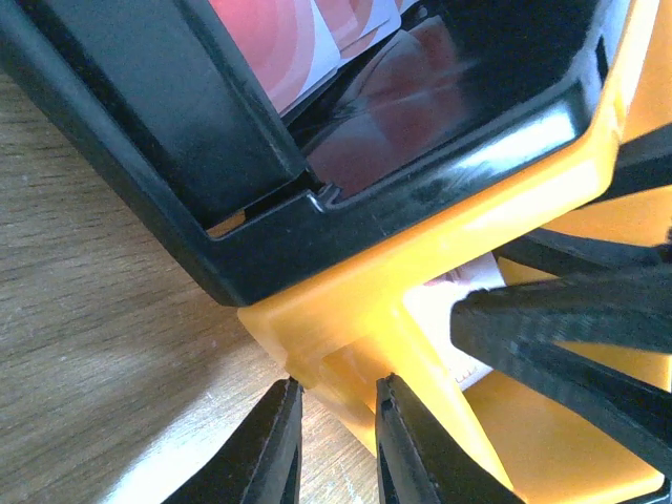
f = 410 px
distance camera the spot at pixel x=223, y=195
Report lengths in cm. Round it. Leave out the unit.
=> 7
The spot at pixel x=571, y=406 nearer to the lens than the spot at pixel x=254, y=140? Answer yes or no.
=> No.
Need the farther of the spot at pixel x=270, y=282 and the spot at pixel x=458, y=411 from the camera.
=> spot at pixel x=458, y=411
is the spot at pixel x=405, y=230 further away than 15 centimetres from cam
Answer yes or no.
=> No.
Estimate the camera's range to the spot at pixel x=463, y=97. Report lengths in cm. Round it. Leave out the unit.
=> 7
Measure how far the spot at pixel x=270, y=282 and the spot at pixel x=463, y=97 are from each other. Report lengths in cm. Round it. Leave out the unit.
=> 5
